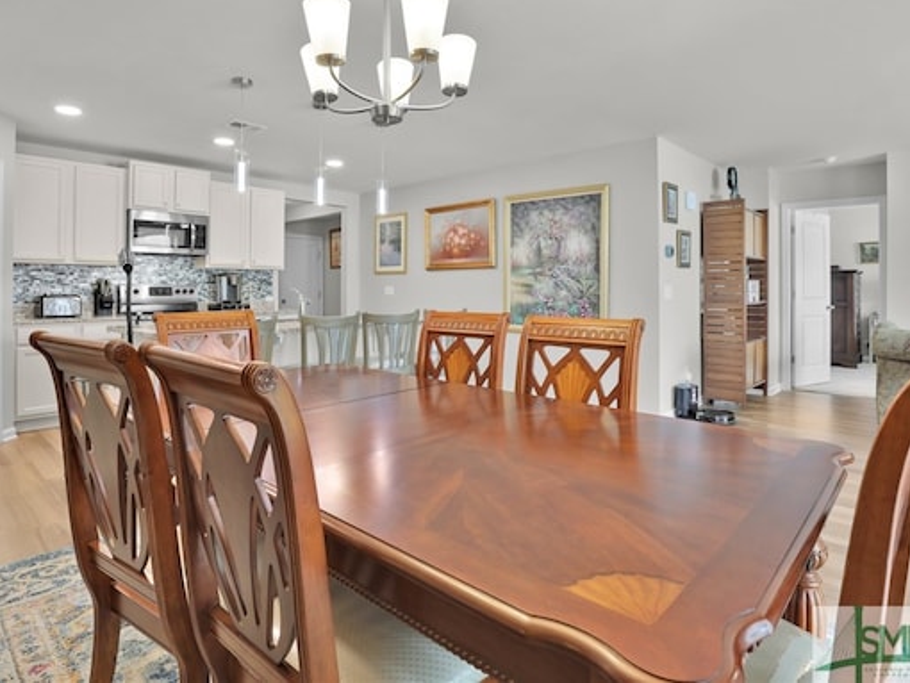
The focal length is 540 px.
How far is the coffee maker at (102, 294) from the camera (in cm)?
483.2
